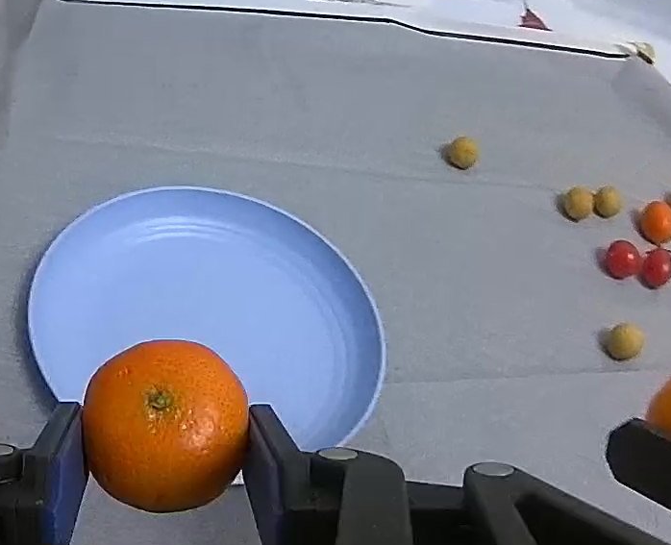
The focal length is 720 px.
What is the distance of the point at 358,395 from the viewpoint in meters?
0.396

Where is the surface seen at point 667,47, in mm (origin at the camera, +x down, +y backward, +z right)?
(-290, -865, 465)

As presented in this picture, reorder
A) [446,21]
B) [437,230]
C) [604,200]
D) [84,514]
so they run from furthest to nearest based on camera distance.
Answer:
[446,21], [604,200], [437,230], [84,514]

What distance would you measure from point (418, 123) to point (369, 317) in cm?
25.3

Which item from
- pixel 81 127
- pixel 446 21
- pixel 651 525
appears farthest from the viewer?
pixel 446 21

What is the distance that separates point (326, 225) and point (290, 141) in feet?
0.288

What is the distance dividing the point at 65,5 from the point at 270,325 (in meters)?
0.376

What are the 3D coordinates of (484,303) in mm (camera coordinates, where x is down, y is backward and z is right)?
(22, -506, 108)

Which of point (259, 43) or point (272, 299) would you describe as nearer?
point (272, 299)

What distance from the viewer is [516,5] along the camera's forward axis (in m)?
0.809

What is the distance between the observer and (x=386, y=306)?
476mm

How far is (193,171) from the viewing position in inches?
19.64

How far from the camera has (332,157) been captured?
1.826 feet

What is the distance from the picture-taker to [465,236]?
1.783ft

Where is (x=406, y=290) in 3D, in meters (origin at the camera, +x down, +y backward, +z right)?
(0.012, -0.490, 0.049)

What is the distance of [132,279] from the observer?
1.339 ft

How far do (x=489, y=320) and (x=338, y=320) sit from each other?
124mm

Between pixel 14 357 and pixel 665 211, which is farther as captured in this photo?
pixel 665 211

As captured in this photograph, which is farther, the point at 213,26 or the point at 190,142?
the point at 213,26

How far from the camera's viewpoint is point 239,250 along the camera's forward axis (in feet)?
1.473

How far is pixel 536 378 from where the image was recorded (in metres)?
0.475

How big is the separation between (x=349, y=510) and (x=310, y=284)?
358mm

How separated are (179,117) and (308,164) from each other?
0.347ft
